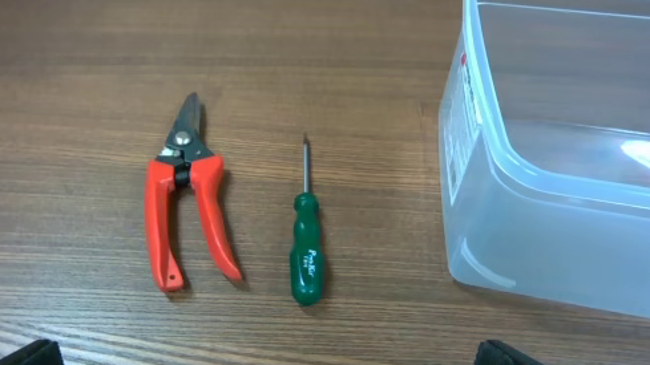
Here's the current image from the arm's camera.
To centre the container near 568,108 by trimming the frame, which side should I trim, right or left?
Left
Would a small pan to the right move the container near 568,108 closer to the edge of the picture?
No
